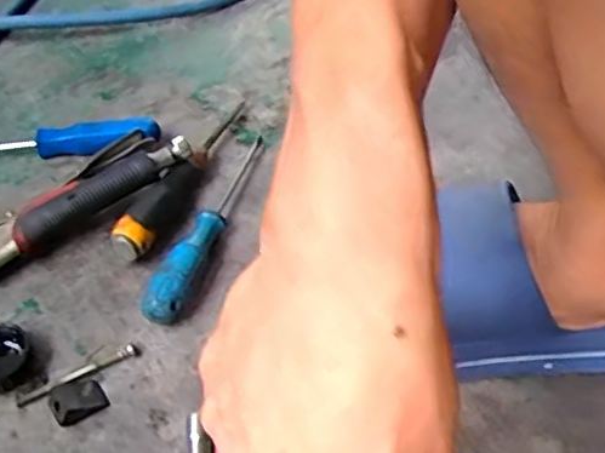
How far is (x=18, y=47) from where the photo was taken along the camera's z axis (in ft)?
2.296

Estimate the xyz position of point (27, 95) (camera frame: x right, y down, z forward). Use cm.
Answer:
(-25.1, -12.0, 64.9)

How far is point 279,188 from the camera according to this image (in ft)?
0.792

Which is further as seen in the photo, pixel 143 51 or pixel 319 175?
pixel 143 51

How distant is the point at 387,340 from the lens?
212 millimetres

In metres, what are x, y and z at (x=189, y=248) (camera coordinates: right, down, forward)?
(-0.076, 0.015, 0.486)

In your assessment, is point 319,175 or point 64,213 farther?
point 64,213

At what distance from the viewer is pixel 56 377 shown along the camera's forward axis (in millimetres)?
441

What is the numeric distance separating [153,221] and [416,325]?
1.057ft

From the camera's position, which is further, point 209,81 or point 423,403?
point 209,81

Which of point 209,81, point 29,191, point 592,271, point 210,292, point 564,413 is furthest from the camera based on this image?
point 209,81

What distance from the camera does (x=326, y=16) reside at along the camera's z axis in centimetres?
24.8

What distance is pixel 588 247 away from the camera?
0.377 m

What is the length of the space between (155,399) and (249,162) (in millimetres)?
218

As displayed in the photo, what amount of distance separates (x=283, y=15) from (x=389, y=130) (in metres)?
0.566

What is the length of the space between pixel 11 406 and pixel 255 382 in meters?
0.260

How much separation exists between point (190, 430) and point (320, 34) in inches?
9.84

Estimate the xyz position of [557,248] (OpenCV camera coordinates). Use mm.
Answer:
(137, 12, 393)

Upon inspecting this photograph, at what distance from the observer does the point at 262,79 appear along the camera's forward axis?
2.204 feet

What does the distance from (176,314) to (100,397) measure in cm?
7.0

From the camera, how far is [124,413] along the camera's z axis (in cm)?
42.9

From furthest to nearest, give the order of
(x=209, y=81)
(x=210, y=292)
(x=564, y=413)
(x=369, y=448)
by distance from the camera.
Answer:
1. (x=209, y=81)
2. (x=210, y=292)
3. (x=564, y=413)
4. (x=369, y=448)

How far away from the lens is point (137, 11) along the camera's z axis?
74.9 cm
